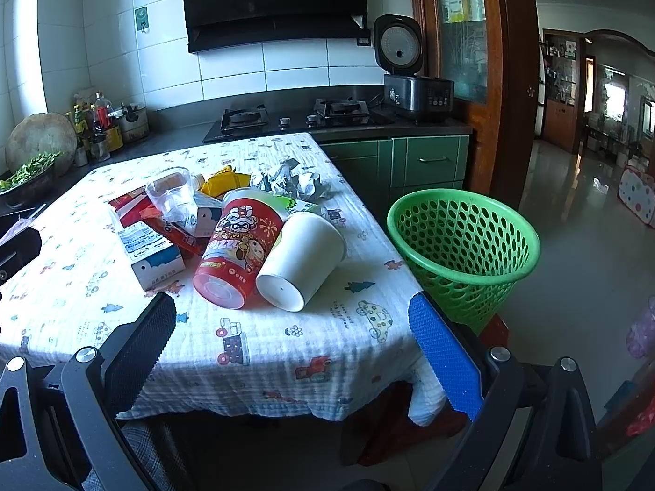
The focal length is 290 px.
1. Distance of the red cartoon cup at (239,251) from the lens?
around 27.2 centimetres
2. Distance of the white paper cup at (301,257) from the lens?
around 26.2 centimetres
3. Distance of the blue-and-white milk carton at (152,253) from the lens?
around 30.7 centimetres
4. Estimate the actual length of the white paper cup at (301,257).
around 9.9 centimetres
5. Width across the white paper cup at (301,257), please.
around 6.1 centimetres
